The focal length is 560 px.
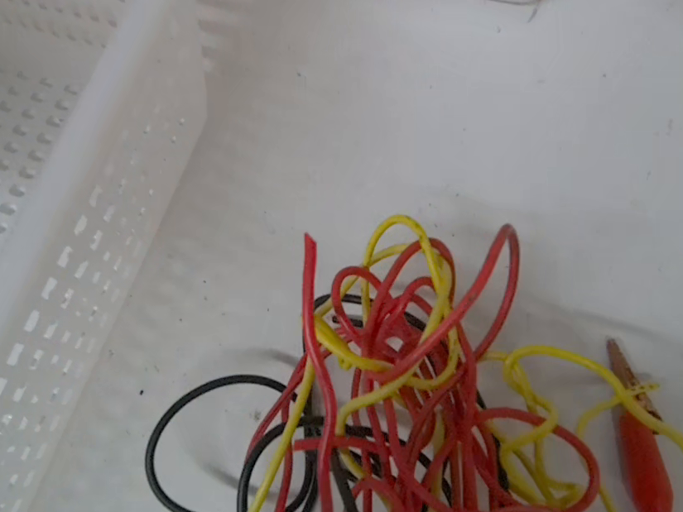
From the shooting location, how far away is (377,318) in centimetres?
19.6

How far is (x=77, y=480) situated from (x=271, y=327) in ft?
0.331

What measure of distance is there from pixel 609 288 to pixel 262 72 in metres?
0.185

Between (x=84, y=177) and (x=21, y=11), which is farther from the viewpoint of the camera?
(x=21, y=11)

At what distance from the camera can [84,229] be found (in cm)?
17.6

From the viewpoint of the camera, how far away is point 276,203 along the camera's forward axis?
25.8 cm

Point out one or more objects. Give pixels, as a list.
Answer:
- cables [406, 431]

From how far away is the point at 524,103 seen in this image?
0.258m

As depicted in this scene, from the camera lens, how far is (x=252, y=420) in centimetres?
22.5

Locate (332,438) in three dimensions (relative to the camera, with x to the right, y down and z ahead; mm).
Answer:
(-3, 57, 179)

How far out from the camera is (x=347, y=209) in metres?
0.252

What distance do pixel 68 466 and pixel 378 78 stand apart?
215 mm

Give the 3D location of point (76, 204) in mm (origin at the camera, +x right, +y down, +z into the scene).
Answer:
(-73, -13, 153)

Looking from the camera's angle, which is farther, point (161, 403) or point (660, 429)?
point (161, 403)

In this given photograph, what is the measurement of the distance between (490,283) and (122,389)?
0.162 metres

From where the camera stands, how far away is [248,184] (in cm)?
26.3

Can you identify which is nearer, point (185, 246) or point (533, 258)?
point (533, 258)

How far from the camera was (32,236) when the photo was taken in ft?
0.473
